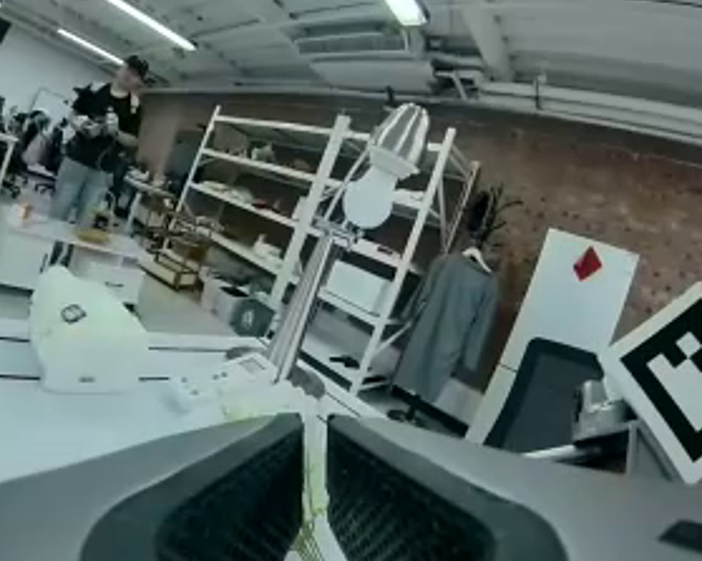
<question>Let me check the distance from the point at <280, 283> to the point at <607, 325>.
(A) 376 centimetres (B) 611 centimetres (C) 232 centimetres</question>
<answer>(C) 232 centimetres</answer>
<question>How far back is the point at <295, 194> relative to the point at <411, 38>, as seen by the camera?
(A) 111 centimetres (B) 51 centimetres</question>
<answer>(A) 111 centimetres</answer>
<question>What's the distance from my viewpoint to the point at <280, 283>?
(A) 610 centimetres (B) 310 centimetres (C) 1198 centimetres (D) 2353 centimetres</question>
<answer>(B) 310 centimetres</answer>
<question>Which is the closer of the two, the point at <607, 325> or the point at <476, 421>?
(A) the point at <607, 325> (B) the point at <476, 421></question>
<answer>(A) the point at <607, 325></answer>
